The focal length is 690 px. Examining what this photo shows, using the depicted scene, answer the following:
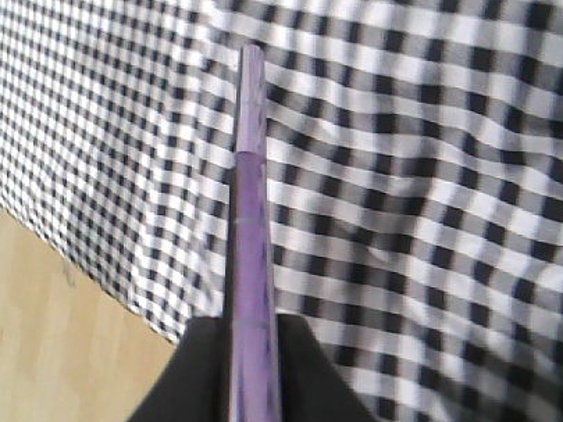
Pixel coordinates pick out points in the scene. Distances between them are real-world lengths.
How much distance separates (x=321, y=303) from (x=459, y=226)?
0.237ft

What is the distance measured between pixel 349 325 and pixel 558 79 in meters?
0.14

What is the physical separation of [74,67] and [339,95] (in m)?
0.42

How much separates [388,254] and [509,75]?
0.10 meters

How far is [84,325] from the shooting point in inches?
66.96

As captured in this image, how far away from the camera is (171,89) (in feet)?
1.76

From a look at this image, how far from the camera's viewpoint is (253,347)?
10.2cm

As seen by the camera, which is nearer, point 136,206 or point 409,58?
point 409,58

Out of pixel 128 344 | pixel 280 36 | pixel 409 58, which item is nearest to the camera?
pixel 409 58

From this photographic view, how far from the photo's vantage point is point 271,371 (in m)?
0.10

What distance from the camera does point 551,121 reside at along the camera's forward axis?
0.27 metres

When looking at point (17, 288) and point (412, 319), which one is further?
point (17, 288)

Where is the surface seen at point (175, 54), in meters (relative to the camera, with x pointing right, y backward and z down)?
(-0.083, -0.533, -0.123)

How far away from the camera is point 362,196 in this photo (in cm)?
32.1

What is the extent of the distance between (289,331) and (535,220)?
210 mm

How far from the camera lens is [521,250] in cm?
29.7

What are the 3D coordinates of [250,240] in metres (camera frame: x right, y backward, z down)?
(-0.006, -0.128, 0.006)

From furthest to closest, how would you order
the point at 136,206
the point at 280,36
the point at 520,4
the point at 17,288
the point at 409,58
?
the point at 17,288, the point at 136,206, the point at 280,36, the point at 409,58, the point at 520,4

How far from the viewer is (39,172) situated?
0.73m

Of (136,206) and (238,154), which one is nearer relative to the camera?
(238,154)

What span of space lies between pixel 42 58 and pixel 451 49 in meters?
0.55

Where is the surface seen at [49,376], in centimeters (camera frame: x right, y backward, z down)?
(-62.1, -182.6, 44.5)

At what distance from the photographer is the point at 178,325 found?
0.56 meters
